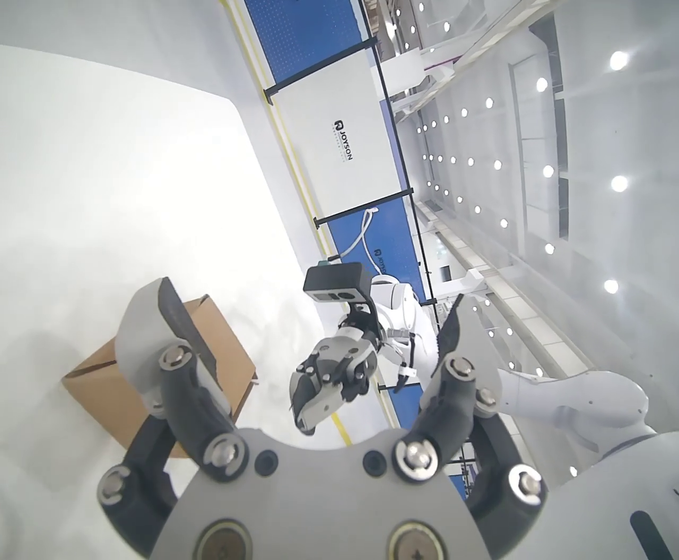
**Question:** For this image, determine the depth of the carton @ <100, 393>. Measure in metres.
**Answer:** 0.15 m

**Question:** camera to the spot at <167, 229> longer than camera to the spot at <254, 131>?
**Answer:** No

**Question:** camera to the spot at <310, 89> distance pls
Measure in metres.
**Answer:** 2.41 m

